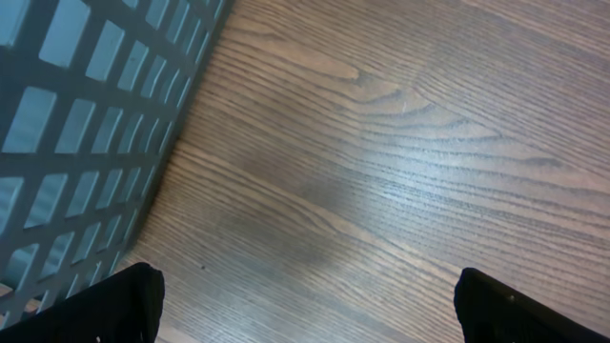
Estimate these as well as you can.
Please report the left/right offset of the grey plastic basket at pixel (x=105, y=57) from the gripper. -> Lining my fingers up with the grey plastic basket at pixel (x=105, y=57) takes a sideways move of 8.9cm to the left.
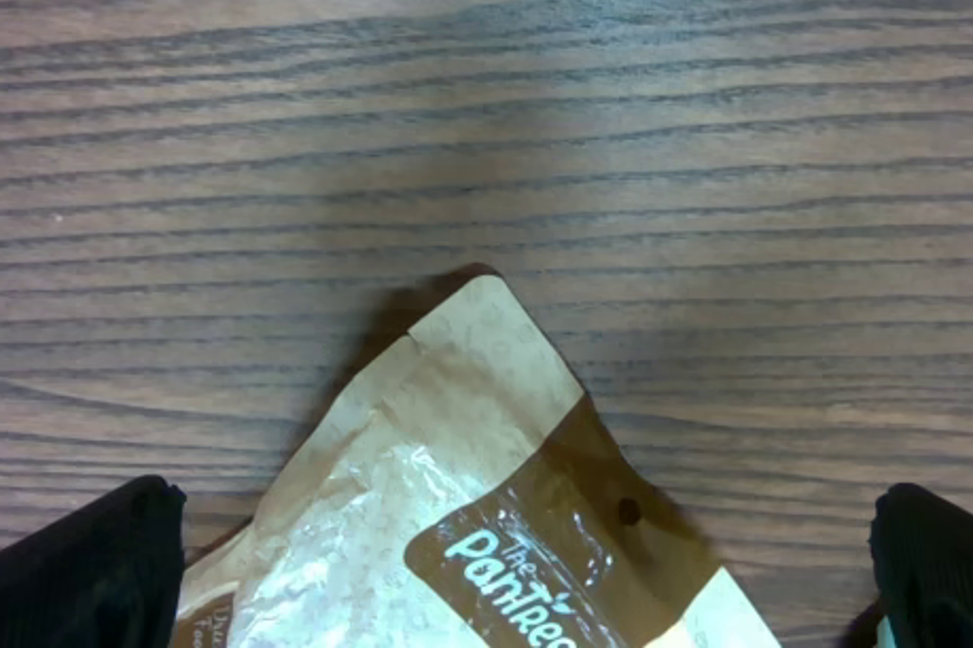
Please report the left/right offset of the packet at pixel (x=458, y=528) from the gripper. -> Lining my fingers up with the packet at pixel (x=458, y=528) takes a sideways move of 2.1cm to the left.
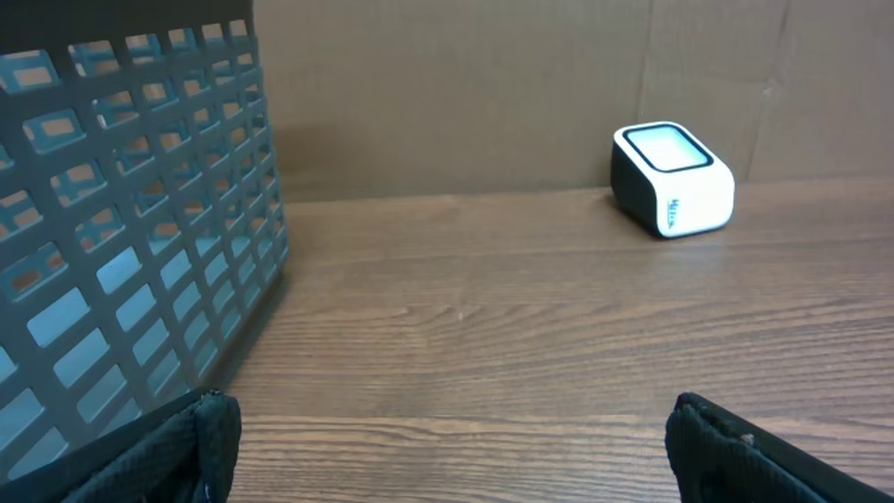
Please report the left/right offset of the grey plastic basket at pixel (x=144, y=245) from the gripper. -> Lining my fingers up with the grey plastic basket at pixel (x=144, y=245) takes a sideways move of 15.7cm to the left.
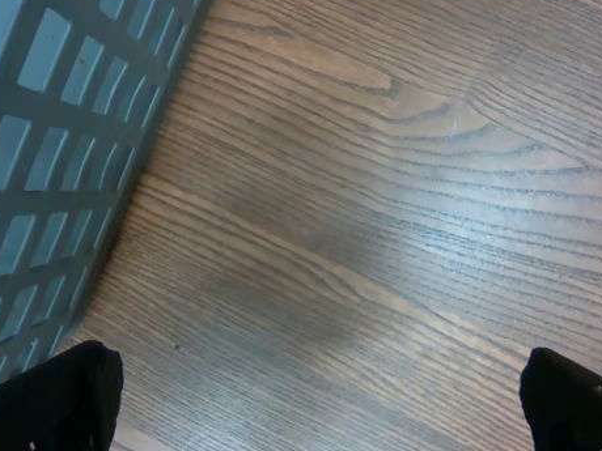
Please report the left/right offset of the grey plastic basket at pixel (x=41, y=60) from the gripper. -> Lining my fingers up with the grey plastic basket at pixel (x=41, y=60) takes a sideways move of 8.9cm to the left.
